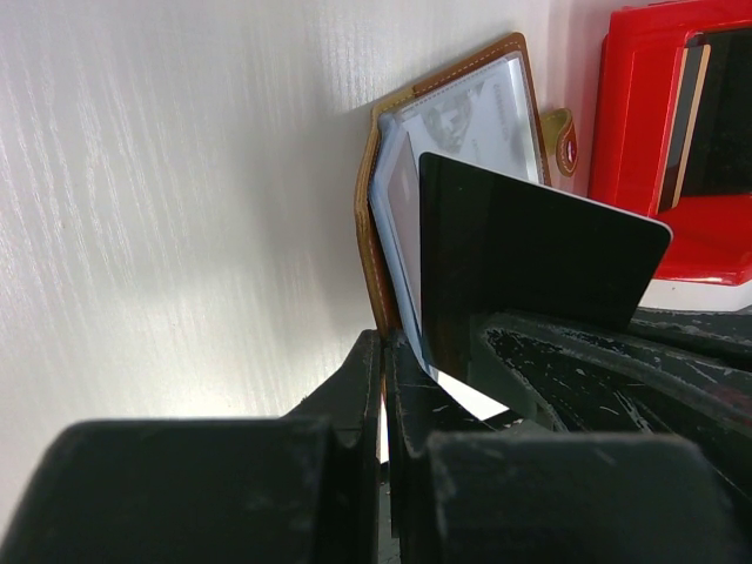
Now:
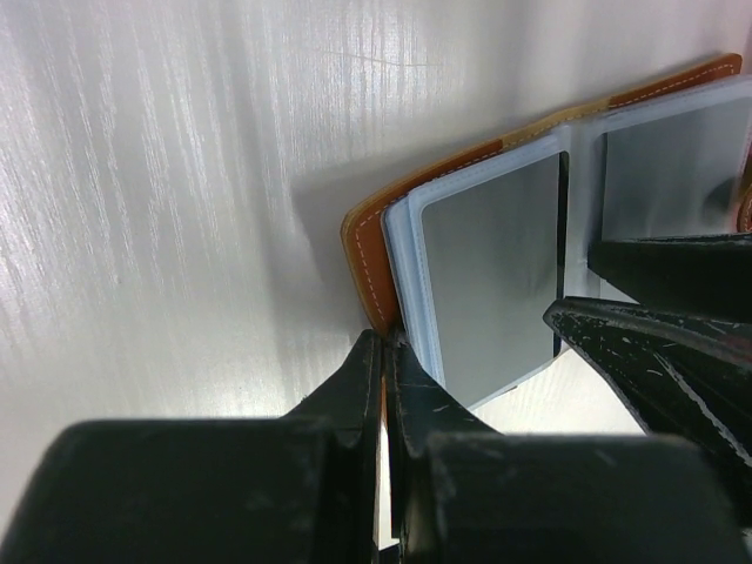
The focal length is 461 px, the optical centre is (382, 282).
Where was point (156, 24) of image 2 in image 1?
[84, 16]
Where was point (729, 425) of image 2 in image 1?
moved
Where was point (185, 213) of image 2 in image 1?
[116, 168]
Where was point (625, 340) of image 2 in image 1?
moved
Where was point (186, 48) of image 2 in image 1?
[109, 35]
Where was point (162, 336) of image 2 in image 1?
[103, 275]
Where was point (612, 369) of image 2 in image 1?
moved
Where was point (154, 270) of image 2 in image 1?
[93, 217]
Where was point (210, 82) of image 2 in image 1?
[131, 62]
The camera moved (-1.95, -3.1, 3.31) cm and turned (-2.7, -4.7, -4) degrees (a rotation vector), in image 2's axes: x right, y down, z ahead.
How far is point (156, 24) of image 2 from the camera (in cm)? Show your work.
In image 1: (84, 16)
Lens distortion: small
With the camera's turn undone = (84, 16) rotated by (2.7, 4.7, 4) degrees = (147, -19)
Shift in y = -19 - 24 = -43 px
Pixels from centre = -19 - 282 = -301 px
Depth = (focal length × move down - pixels from centre × move ahead) / shift = (461 × (-3.1) - (-301) × 3.31) / (-43) = (-1429.1 - (-996.31)) / (-43) = -432.79 / (-43) = 10.1 cm
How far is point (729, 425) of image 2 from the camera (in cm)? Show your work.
In image 1: it moved, so can't triangulate
Depth ≈ 12.0 cm
